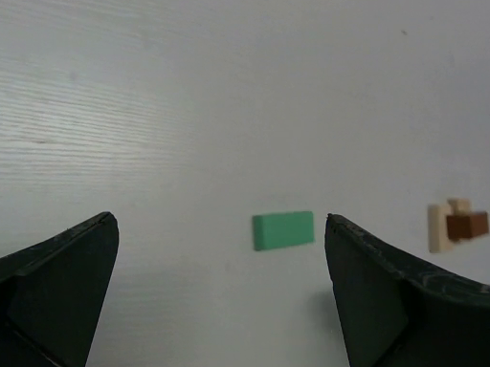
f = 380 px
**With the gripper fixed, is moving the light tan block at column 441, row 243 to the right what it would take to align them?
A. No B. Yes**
A

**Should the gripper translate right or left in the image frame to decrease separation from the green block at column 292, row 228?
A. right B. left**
A

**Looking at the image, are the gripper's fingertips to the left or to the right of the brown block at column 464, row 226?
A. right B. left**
B

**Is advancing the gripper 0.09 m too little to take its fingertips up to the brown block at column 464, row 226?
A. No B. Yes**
B

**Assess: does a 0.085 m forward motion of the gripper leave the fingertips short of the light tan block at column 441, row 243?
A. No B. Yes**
B

